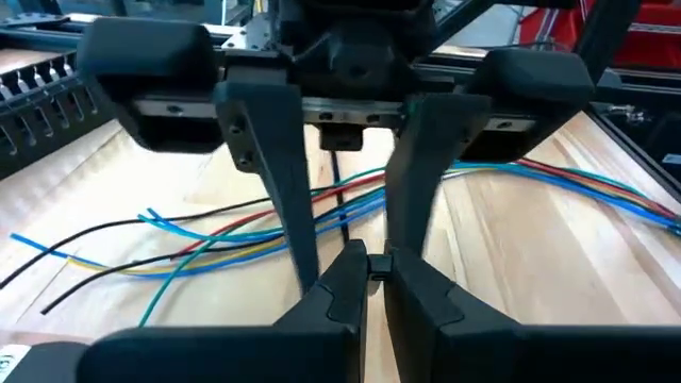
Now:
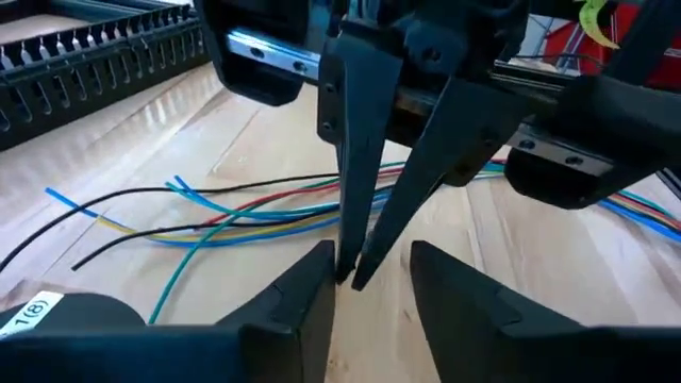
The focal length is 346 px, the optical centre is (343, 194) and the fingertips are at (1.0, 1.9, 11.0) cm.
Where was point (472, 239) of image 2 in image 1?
[451, 239]
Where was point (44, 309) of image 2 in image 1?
[10, 363]
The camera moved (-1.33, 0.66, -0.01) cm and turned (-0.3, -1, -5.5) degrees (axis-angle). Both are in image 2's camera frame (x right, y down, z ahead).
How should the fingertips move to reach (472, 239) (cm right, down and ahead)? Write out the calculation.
In image 1: (451, 239)
Lens distortion: small
With the camera's turn undone = (451, 239) rotated by (0.3, 1, 5.5) degrees = (453, 248)
Disparity in x = 453 - 472 = -19 px
Pixels from centre = 453 - 343 = 110 px
Depth = (focal length * move right - pixels from centre * move ahead) / disparity = (346 * (-1.33) - 110 * (-0.01)) / (-19) = (-460.18 - (-1.1)) / (-19) = -459.08 / (-19) = 24.2 cm
Right of the camera = (x - centre x) * depth / focal length = (472 - 343) * 24.2 / 346 = 9.0 cm
Down from the camera = (y - centre y) * depth / focal length = (239 - 194) * 24.2 / 346 = 3.1 cm
Offset = (right, down, depth) - fingertips = (9.0, 3.1, 24.2) - (1.0, 1.9, 11.0) = (8.0, 1.2, 13.2) cm
Is that point where the fingertips would close? no
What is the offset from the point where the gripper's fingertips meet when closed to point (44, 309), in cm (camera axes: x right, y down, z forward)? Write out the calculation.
In image 1: (10, 363)
Lens distortion: small
With the camera's turn undone = (10, 363) rotated by (0.3, 1, 5.5) degrees = (8, 326)
Disparity in x = 8 - 44 = -36 px
Pixels from centre = 8 - 343 = -335 px
Depth = (focal length * move right - pixels from centre * move ahead) / disparity = (346 * (-1.33) - (-335) * (-0.01)) / (-36) = (-460.18 - 3.35) / (-36) = -463.53 / (-36) = 12.9 cm
Right of the camera ~ -11.3 cm
Down from the camera ~ 4.3 cm
Offset = (right, down, depth) - fingertips = (-11.3, 4.3, 12.9) - (1.0, 1.9, 11.0) = (-12.3, 2.4, 1.9) cm
Is that point where the fingertips would close? no
